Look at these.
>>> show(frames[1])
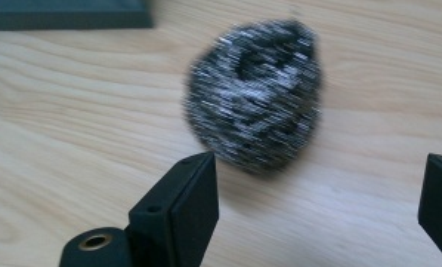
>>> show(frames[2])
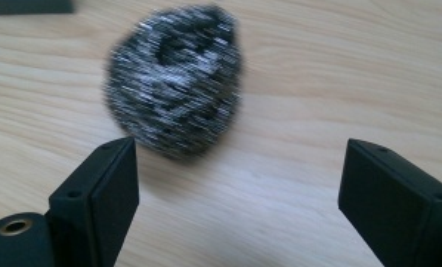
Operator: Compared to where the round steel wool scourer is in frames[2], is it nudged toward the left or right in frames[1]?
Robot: Right.
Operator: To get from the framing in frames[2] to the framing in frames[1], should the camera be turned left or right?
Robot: Left.
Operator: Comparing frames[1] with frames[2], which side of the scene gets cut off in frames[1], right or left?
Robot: Right.
